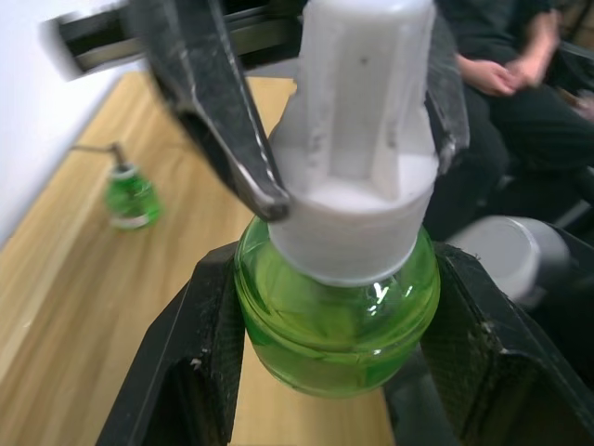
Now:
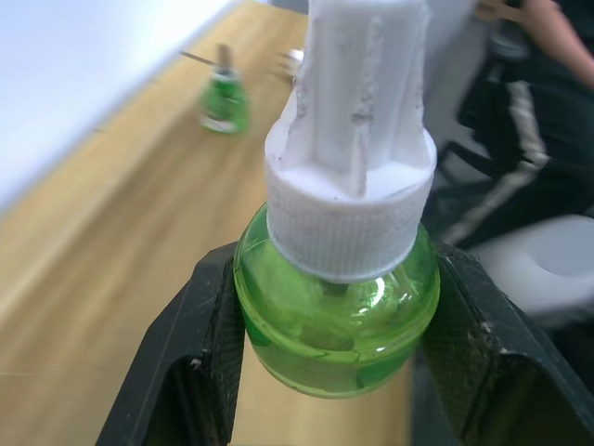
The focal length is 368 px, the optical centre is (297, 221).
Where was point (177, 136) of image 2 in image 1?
[89, 246]
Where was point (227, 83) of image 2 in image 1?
[129, 178]
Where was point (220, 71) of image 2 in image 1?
[117, 168]
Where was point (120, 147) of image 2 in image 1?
[24, 279]
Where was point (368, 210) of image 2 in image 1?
moved
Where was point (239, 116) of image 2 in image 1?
[151, 206]
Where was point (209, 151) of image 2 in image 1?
[129, 254]
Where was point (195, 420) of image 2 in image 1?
on the gripper
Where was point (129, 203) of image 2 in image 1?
[52, 344]
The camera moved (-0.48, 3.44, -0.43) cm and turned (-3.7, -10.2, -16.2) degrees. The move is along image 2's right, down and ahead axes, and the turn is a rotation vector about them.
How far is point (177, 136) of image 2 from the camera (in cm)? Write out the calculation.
In image 1: (89, 246)
Lens distortion: small
With the camera's turn undone = (89, 246) rotated by (3.7, 10.2, 16.2) degrees = (172, 176)
Shift in y = 176 − 136 = 40 px
Pixels from centre = 176 − 221 = -45 px
Depth = (focal length × move down − pixels from centre × move ahead) / shift = (368 × 3.44 − (-45) × (-0.43)) / 40 = (1265.92 − 19.35) / 40 = 1246.57 / 40 = 31.2 cm
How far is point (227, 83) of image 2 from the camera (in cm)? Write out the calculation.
In image 1: (129, 178)
Lens distortion: small
With the camera's turn undone = (129, 178) rotated by (3.7, 10.2, 16.2) degrees = (221, 123)
Shift in y = 123 − 83 = 40 px
Pixels from centre = 123 − 221 = -98 px
Depth = (focal length × move down − pixels from centre × move ahead) / shift = (368 × 3.44 − (-98) × (-0.43)) / 40 = (1265.92 − 42.14) / 40 = 1223.78 / 40 = 30.6 cm
